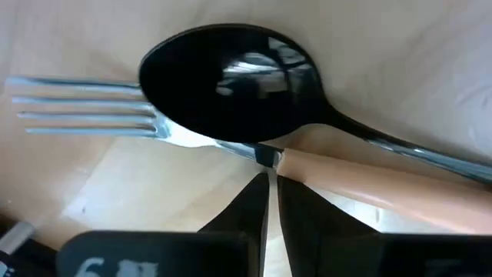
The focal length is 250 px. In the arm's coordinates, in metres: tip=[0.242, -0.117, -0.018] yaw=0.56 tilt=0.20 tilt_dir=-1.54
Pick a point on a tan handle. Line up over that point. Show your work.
Tan handle: pixel (369, 181)
Where the gripper would land: (271, 184)
Error right in the image ~ 0.035 m
Error up in the image ~ 0.013 m
Image right, in the arm's axes = (cos(yaw), sin(yaw)) = (cos(0.56), sin(0.56)) = (0.847, 0.531)
Image up, in the arm's axes = (-sin(yaw), cos(yaw)) = (-0.531, 0.847)
Move = error right * image right + error up * image up = 0.035 * (0.847, 0.531) + 0.013 * (-0.531, 0.847) = (0.023, 0.030) m
Goal = tip + move = (0.242, -0.117) + (0.023, 0.030) = (0.265, -0.087) m
Distance to move = sqrt(0.023**2 + 0.030**2) = 0.038 m
Lined up before moving (within 0.02 m)? 0.038 >= 0.02, so no
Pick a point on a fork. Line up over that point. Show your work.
Fork: pixel (84, 116)
Where the gripper would land: (271, 184)
Error right in the image ~ -0.074 m
Error up in the image ~ 0.031 m
Image right, in the arm's axes = (cos(yaw), sin(yaw)) = (cos(0.56), sin(0.56)) = (0.847, 0.531)
Image up, in the arm's axes = (-sin(yaw), cos(yaw)) = (-0.531, 0.847)
Move = error right * image right + error up * image up = -0.074 * (0.847, 0.531) + 0.031 * (-0.531, 0.847) = (-0.079, -0.013) m
Goal = tip + move = (0.242, -0.117) + (-0.079, -0.013) = (0.163, -0.130) m
Distance to move = sqrt((-0.079)**2 + (-0.013)**2) = 0.080 m
Lined up before moving (within 0.02 m)? 0.080 >= 0.02, so no
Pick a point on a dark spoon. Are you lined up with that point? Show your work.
Dark spoon: pixel (231, 85)
Where the gripper would land: (271, 184)
Error right in the image ~ -0.015 m
Error up in the image ~ 0.046 m
Image right, in the arm's axes = (cos(yaw), sin(yaw)) = (cos(0.56), sin(0.56)) = (0.847, 0.531)
Image up, in the arm's axes = (-sin(yaw), cos(yaw)) = (-0.531, 0.847)
Move = error right * image right + error up * image up = -0.015 * (0.847, 0.531) + 0.046 * (-0.531, 0.847) = (-0.037, 0.031) m
Goal = tip + move = (0.242, -0.117) + (-0.037, 0.031) = (0.205, -0.086) m
Distance to move = sqrt((-0.037)**2 + 0.031**2) = 0.048 m
Lined up (within 0.02 m)? 0.048 >= 0.02, so no
